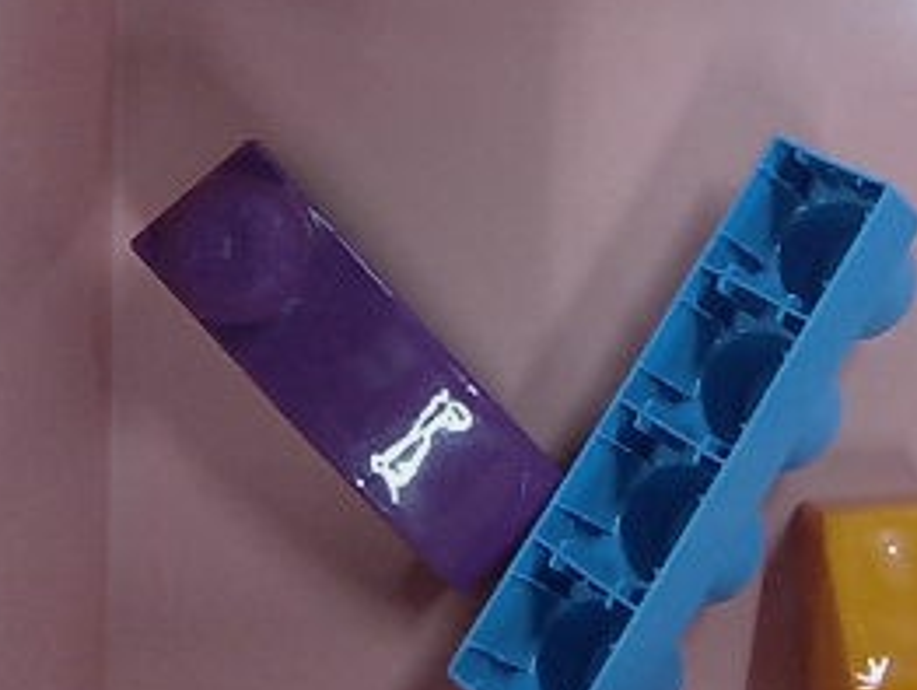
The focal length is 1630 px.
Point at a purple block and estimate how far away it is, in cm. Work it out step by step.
Pixel: (246, 253)
Edges: (190, 191), (516, 544)
Size in pixels = sqrt((516 - 190)^2 + (544 - 191)^2) = 481 px
Real size ≈ 9.4 cm
Distance = focal length * real size / size in pixels = 1630 * 9.4 / 481 = 31.9 cm
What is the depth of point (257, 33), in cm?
35.5
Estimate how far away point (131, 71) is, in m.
0.35
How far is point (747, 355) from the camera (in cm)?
32.5
